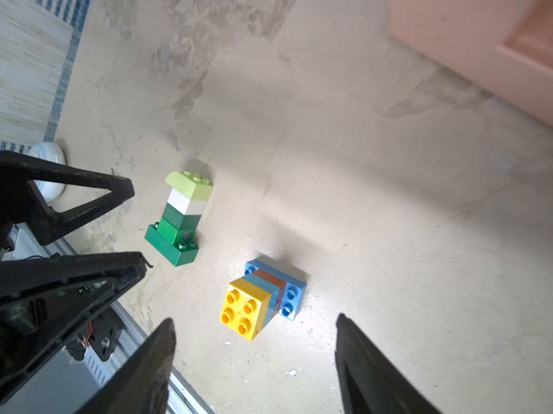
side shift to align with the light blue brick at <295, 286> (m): right 0.036
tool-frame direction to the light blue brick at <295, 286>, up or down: down
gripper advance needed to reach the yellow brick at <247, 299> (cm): 7.0
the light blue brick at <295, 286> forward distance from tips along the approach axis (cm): 10.6
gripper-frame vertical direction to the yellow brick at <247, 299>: down
